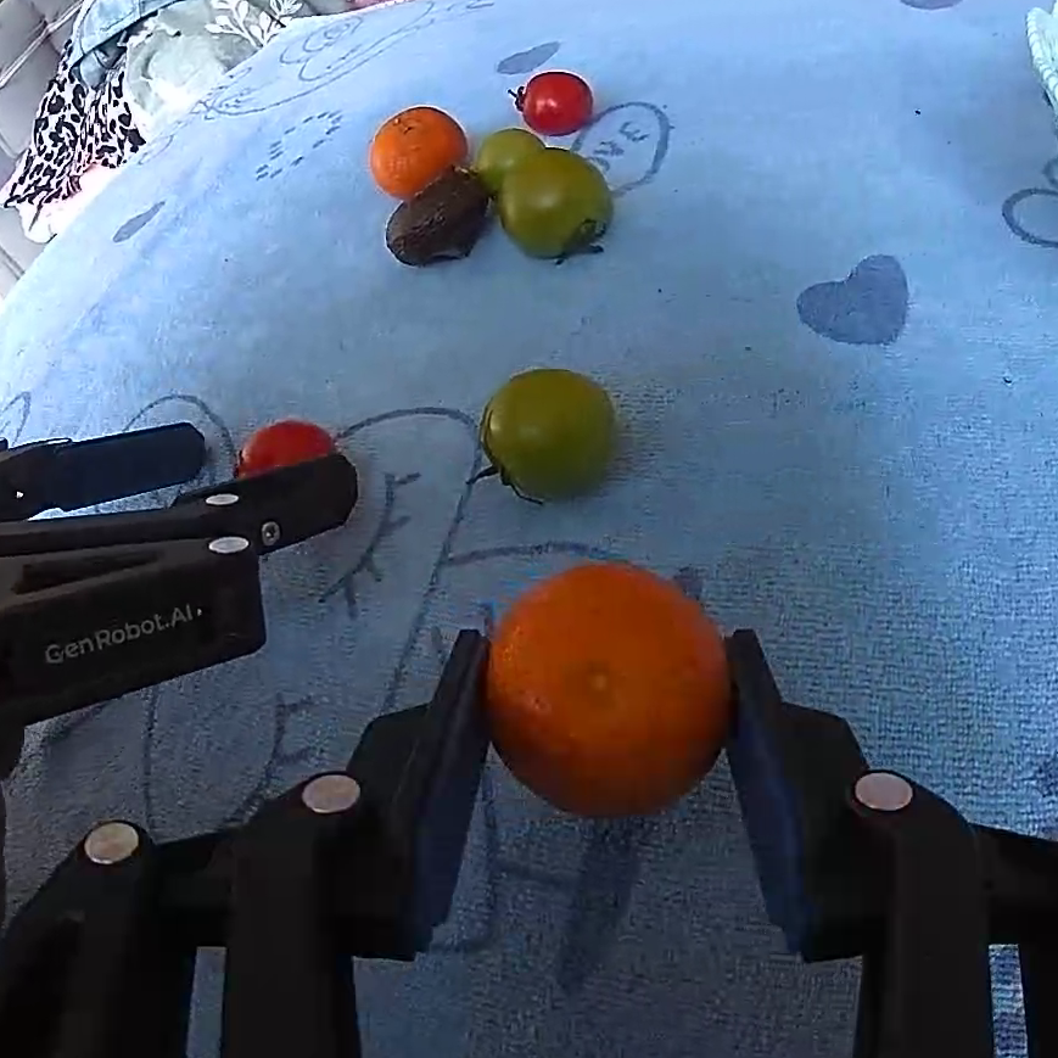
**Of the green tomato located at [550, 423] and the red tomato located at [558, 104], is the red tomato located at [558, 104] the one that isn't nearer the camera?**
yes

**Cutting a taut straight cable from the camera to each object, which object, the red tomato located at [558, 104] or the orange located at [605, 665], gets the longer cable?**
the red tomato

